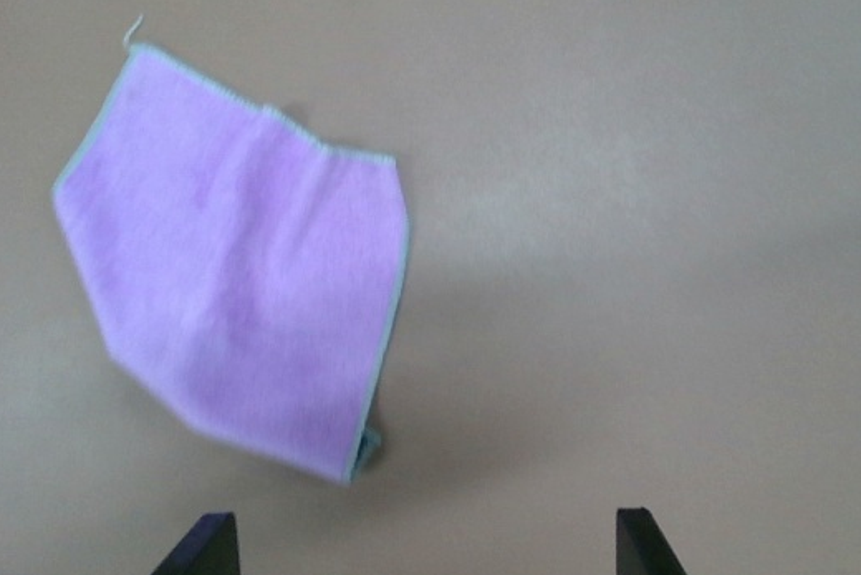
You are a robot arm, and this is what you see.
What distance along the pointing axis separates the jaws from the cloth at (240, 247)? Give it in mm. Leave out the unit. 223
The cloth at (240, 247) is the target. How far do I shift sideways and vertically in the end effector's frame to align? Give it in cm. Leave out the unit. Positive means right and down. (-12.3, -5.6)
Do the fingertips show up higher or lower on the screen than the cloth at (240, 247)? lower
